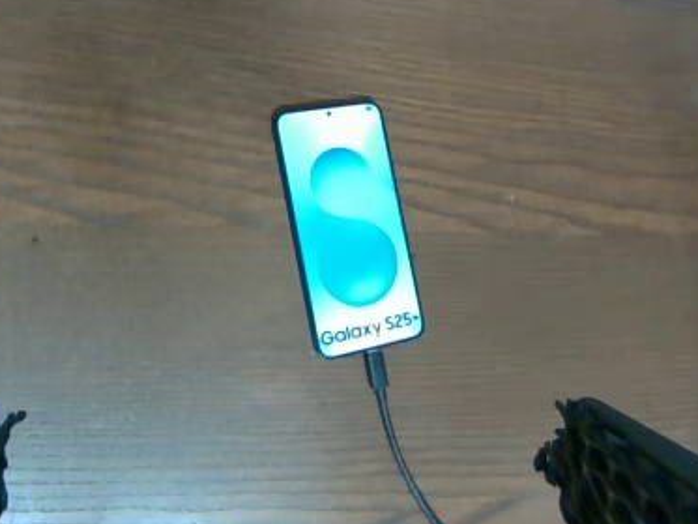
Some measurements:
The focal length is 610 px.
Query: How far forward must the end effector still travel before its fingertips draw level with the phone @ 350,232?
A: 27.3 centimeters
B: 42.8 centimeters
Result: A
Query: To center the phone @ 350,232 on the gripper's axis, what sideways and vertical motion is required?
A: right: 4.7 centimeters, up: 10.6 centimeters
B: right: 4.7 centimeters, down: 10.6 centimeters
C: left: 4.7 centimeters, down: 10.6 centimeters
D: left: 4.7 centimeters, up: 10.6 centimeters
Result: B
